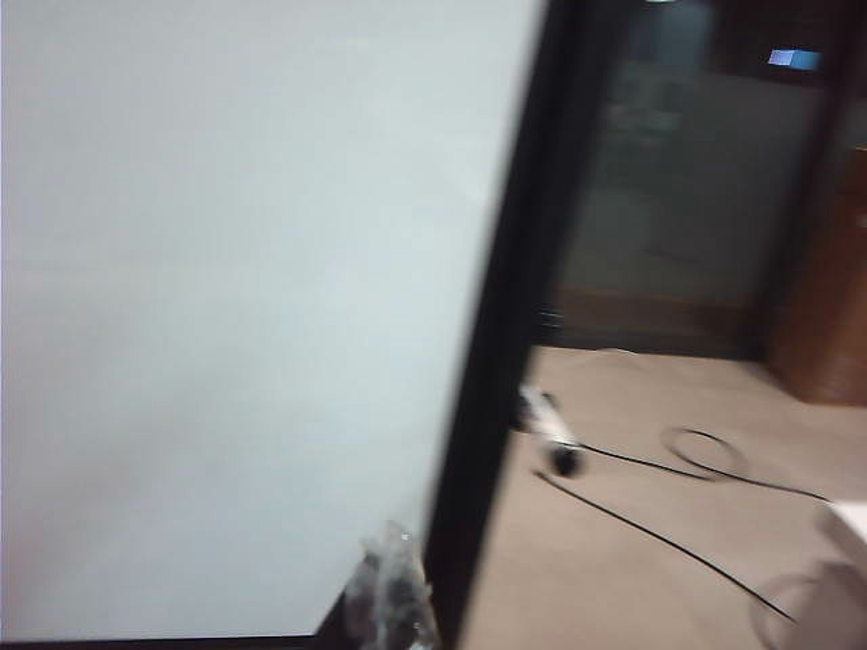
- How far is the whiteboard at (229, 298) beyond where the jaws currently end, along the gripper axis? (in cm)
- 19.0 cm
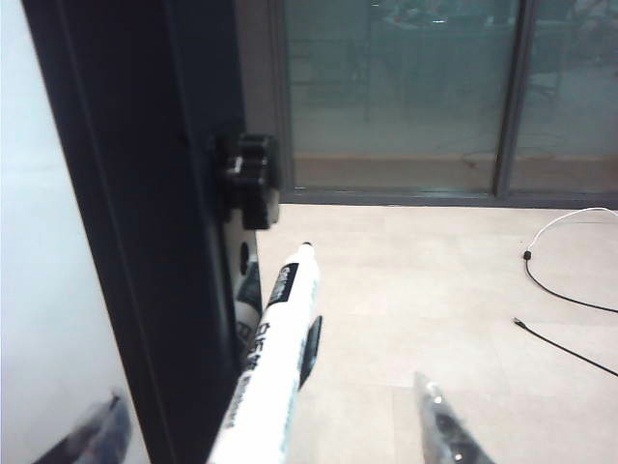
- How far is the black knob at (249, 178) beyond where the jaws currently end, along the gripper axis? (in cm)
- 2.7 cm
